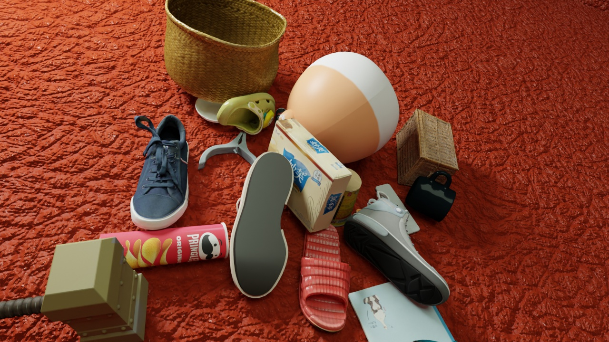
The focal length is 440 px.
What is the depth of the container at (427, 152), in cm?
115.5
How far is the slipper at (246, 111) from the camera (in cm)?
106.0
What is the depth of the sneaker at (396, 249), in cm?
93.8
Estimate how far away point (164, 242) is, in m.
0.77
